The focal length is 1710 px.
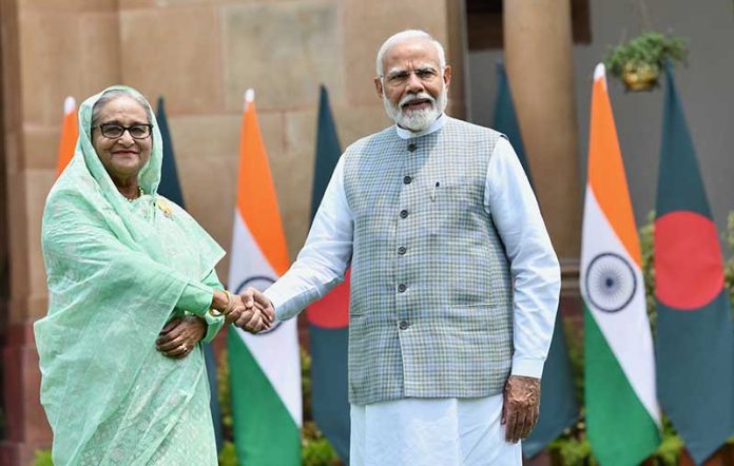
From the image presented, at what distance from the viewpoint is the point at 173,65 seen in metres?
9.22

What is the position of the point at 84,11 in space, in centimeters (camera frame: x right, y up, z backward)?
(-155, 122, -941)

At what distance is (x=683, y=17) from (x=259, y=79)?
129 inches

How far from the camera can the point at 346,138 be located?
9102 millimetres

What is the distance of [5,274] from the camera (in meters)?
11.9

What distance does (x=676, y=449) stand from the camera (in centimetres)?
814

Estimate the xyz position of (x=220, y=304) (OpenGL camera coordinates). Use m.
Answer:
(-0.44, -0.21, -5.16)

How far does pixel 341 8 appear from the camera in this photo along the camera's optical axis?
914 cm

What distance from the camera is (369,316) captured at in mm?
5062

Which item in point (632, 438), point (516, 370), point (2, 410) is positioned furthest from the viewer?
point (2, 410)

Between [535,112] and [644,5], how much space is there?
2249 mm

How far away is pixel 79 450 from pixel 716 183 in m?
6.81

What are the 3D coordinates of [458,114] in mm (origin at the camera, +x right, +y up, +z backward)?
(496, 645, -9297)

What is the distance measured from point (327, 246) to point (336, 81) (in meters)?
3.89

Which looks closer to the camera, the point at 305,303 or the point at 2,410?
the point at 305,303

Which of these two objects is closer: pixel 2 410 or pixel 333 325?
pixel 333 325

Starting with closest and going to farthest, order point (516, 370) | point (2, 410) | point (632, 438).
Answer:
point (516, 370) < point (632, 438) < point (2, 410)

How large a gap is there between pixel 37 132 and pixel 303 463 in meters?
2.42

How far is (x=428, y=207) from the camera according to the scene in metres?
5.04

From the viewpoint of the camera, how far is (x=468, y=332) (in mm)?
4965

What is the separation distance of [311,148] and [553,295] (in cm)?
425

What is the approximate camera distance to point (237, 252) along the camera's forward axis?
8.30m
